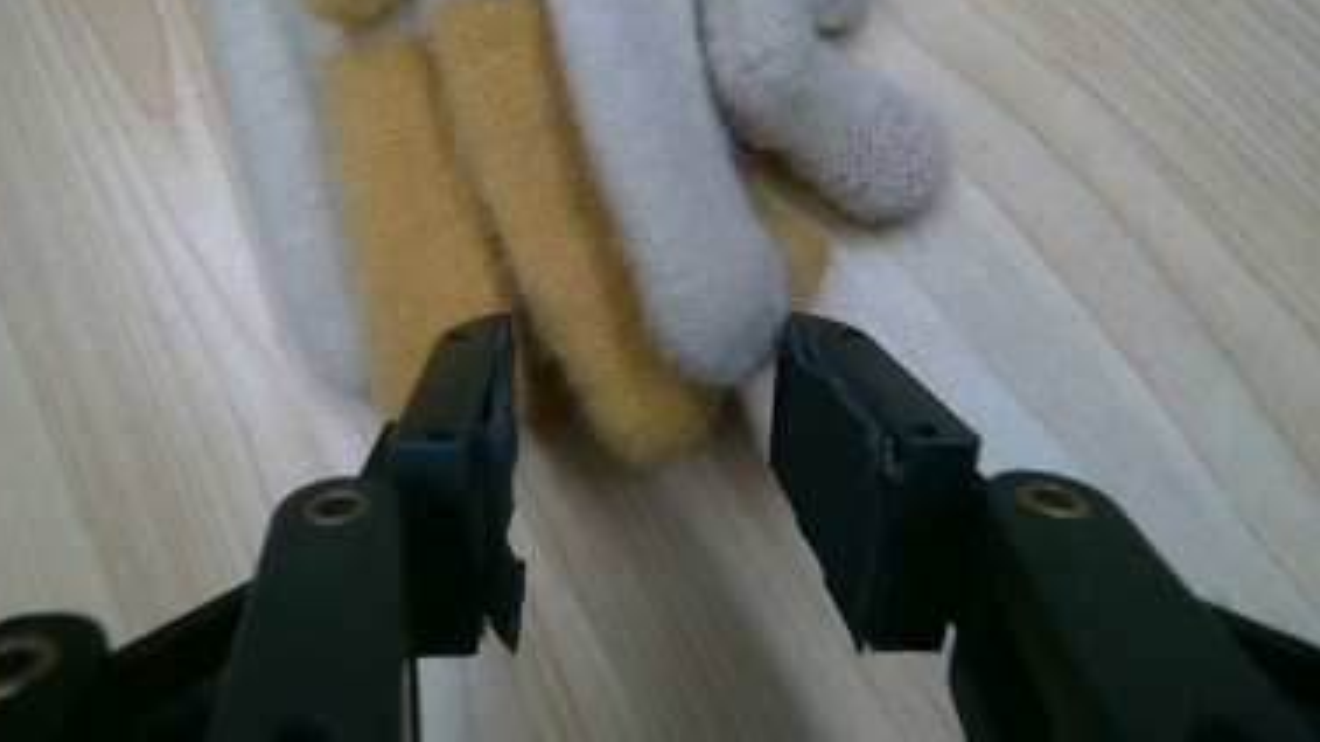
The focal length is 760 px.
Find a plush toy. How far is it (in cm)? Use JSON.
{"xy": [533, 50], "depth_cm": 11.1}
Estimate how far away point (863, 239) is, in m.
0.124
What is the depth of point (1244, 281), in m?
0.119
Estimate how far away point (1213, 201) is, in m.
0.122
